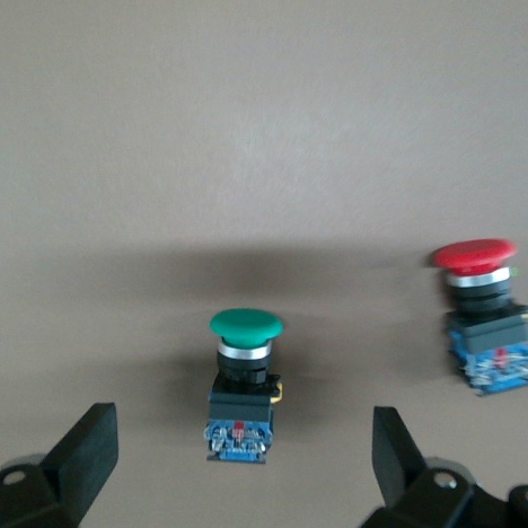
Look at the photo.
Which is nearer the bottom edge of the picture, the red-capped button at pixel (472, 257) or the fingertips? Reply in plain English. The fingertips are closer to the bottom edge than the red-capped button at pixel (472, 257).
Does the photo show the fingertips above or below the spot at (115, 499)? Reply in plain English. The fingertips appear above the spot at (115, 499) in the photo.
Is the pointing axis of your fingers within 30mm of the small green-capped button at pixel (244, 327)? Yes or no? Yes.
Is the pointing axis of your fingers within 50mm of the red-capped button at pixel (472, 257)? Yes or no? No.
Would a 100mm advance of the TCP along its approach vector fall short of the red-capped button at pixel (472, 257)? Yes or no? No.
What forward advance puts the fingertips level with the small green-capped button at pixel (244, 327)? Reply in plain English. Projected onto the approach axis, the distance from the fingertips to the small green-capped button at pixel (244, 327) comes to 70mm.
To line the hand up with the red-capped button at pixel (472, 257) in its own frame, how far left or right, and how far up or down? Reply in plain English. In the end effector's frame, pointing the fingers straight at the red-capped button at pixel (472, 257) calls for a shift of 112mm right and 53mm up.
